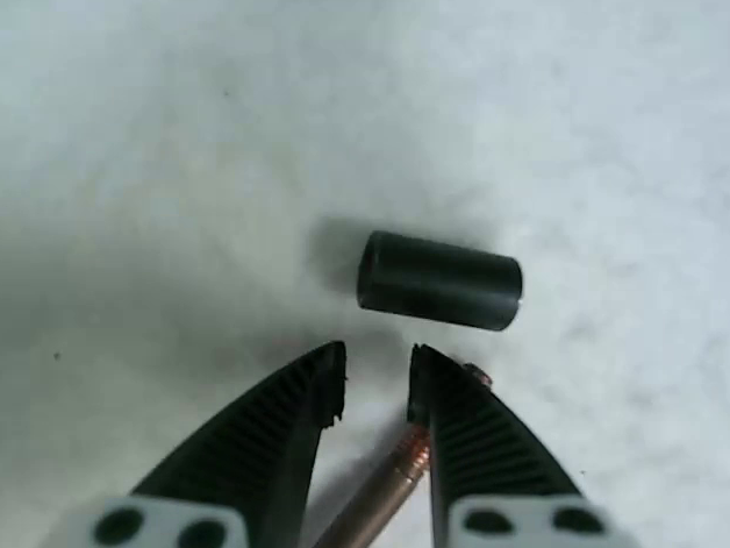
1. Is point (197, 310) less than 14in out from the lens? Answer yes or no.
yes
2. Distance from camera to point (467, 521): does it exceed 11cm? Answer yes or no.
no
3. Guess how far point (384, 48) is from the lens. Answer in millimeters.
143mm
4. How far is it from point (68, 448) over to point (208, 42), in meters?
0.112m
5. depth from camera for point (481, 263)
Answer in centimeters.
13.8cm
